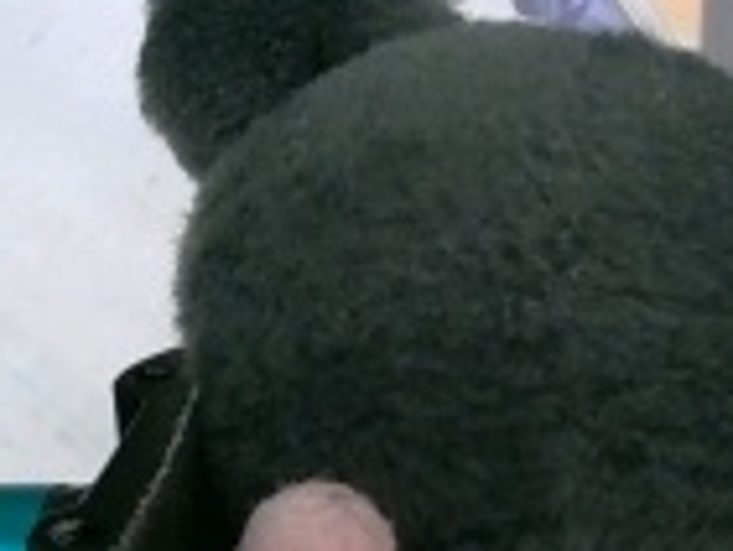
The depth of the spot at pixel <564, 460> is 7.6 cm.
The distance from the camera to the spot at pixel <314, 439> comes out to 8.1 cm.
The picture puts the spot at pixel <371, 12> at a depth of 10.9 cm.
The estimated depth of the spot at pixel <215, 38> from the camera is 11.2 cm.
Taking depth into account, the spot at pixel <215, 38> and the spot at pixel <564, 460> are 5.7 cm apart.
Of the spot at pixel <428, 96> and the spot at pixel <236, 80>, the lower depth value goes to the spot at pixel <428, 96>.
